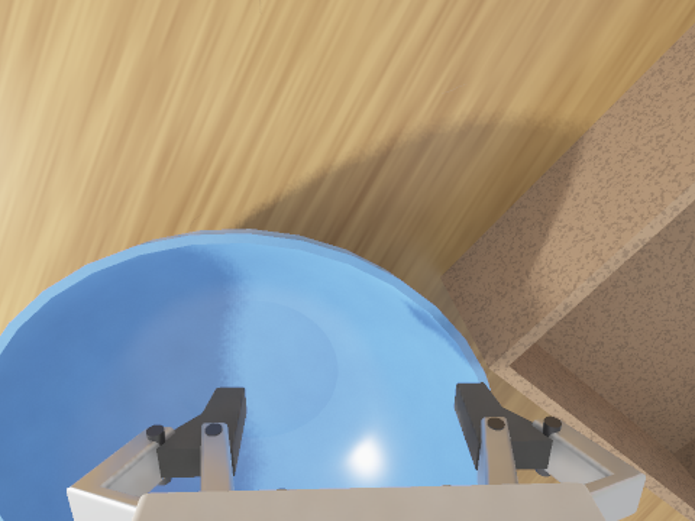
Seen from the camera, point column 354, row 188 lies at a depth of 9 inches.
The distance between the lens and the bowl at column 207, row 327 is 9 inches.
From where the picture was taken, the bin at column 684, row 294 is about 10 inches away.
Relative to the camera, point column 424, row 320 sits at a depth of 8 inches.
